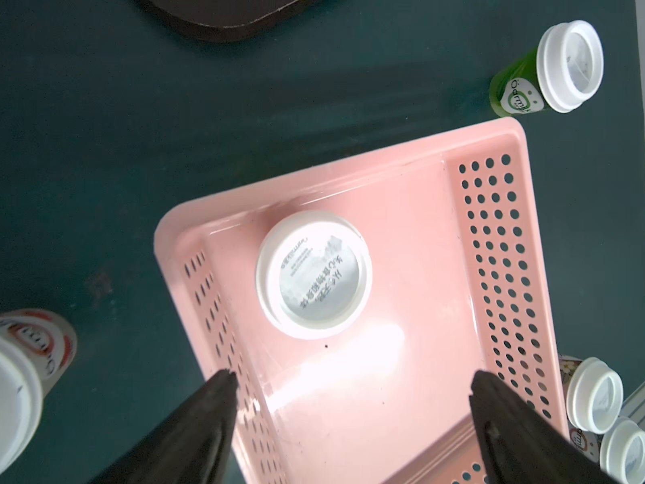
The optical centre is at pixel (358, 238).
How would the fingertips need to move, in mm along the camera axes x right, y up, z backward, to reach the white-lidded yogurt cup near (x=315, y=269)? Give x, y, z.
-23, 31, -62
